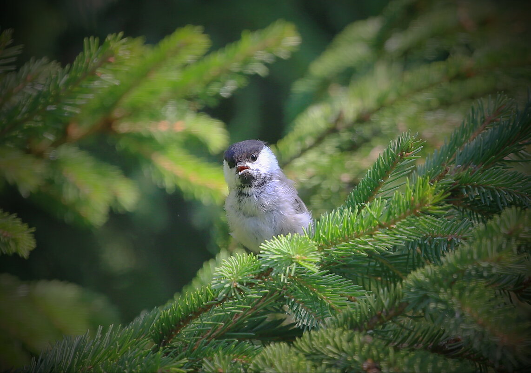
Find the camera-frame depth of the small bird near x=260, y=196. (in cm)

22.7

